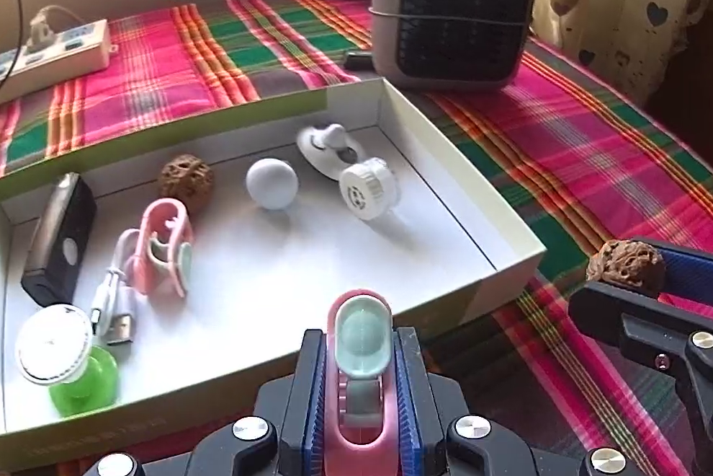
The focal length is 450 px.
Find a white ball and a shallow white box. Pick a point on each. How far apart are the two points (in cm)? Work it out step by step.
White ball: at (271, 184), depth ≈ 20.7 cm
Shallow white box: at (274, 279), depth ≈ 19.2 cm
Gap across the image ≈ 4.3 cm
Depth gap = 20.7 − 19.2 = 1.5 cm
Distance = √(gap across the image² + depth gap²) = √(4.3² + 1.5²) = 4.6 cm
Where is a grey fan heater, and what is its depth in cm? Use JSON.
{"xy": [450, 1], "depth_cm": 26.0}
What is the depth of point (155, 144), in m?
0.213
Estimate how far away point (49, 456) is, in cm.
11.6
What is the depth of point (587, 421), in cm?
15.4
